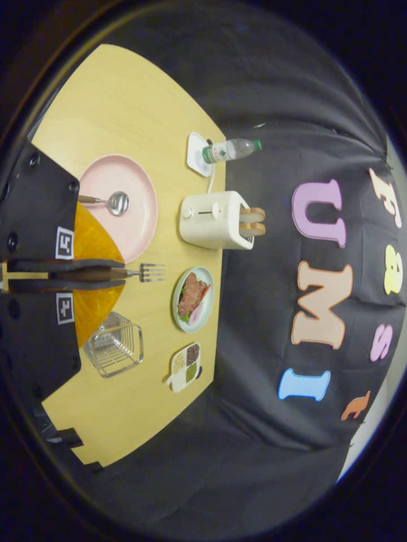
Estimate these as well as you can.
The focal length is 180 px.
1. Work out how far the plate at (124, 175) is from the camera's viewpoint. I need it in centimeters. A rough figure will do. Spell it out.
twenty-nine centimetres
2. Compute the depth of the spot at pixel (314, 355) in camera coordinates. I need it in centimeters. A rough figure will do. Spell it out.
sixty centimetres
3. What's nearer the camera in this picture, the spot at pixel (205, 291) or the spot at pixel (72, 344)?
the spot at pixel (72, 344)
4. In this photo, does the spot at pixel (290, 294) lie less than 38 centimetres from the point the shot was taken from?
nope
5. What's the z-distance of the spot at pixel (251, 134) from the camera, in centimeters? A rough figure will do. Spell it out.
seventy-one centimetres
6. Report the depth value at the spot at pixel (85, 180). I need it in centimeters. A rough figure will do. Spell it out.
twenty-two centimetres
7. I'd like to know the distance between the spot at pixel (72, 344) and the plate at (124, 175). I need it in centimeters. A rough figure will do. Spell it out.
thirty-four centimetres
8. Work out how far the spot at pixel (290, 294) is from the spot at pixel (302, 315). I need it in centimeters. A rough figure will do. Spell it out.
eleven centimetres
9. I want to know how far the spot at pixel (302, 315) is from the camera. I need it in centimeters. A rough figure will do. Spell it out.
sixty-five centimetres
